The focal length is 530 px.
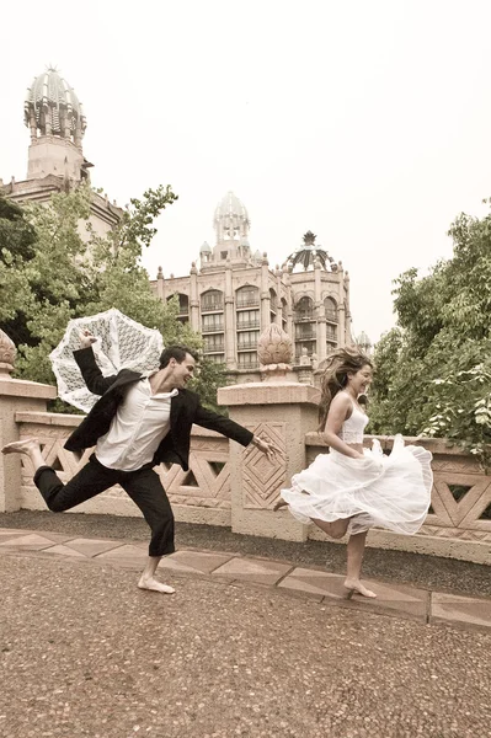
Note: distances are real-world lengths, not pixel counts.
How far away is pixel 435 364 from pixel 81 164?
51679mm

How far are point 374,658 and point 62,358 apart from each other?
3.33m

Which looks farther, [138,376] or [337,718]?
[138,376]

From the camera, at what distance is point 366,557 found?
15.5 feet

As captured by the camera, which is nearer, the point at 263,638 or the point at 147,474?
the point at 263,638

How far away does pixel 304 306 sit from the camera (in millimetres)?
77000

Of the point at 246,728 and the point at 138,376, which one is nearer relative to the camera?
the point at 246,728

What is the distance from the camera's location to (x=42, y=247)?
1683 centimetres

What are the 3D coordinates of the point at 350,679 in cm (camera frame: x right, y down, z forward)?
(50, 148, 251)

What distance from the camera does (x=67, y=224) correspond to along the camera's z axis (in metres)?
17.0

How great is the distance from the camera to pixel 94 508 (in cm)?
641

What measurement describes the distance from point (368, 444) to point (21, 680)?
3403 mm

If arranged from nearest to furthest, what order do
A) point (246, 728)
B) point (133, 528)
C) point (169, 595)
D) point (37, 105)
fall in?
point (246, 728) < point (169, 595) < point (133, 528) < point (37, 105)

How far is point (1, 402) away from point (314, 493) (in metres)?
4.60

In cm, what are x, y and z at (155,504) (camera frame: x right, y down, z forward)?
(-62, 94, 363)

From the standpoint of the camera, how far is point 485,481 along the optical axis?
15.1ft

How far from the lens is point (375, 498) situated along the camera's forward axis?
11.7 ft

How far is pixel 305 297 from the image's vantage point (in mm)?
77062

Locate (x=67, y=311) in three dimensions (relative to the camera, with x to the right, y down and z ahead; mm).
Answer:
(-5164, -1656, 15281)

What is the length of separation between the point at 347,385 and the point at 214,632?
1.81 m

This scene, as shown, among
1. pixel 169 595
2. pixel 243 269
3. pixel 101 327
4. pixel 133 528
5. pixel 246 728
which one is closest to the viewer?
pixel 246 728

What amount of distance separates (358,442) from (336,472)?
0.28 metres

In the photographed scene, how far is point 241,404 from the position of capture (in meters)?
5.35
